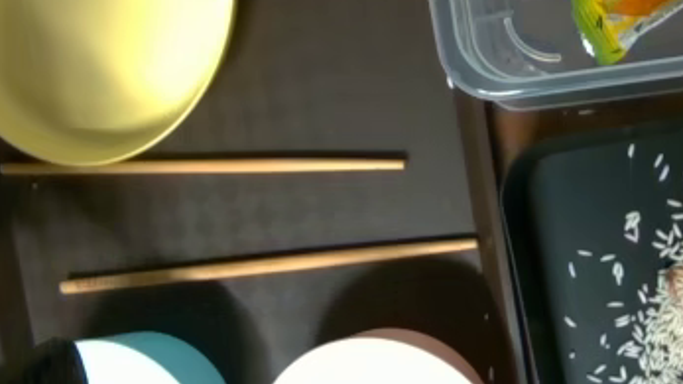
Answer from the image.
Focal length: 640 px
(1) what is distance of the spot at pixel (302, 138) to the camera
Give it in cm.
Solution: ~32.8cm
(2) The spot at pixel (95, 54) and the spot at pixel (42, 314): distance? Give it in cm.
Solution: ~15.6cm
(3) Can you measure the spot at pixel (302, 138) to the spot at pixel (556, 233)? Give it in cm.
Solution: ~13.3cm
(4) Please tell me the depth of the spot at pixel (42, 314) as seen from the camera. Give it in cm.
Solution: ~39.1cm
